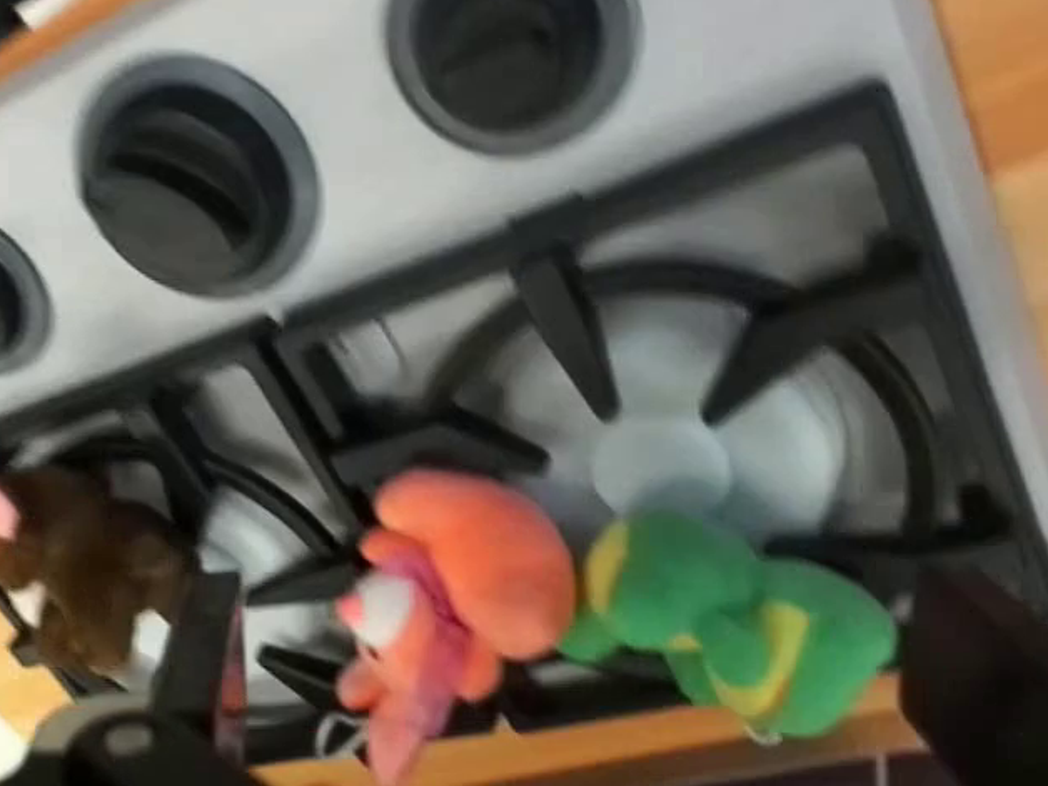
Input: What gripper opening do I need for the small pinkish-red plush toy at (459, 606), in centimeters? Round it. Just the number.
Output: 5
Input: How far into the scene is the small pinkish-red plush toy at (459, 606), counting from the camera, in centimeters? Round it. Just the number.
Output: 27
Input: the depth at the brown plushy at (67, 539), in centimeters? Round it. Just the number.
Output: 30
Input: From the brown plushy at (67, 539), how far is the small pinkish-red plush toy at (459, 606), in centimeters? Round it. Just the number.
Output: 10
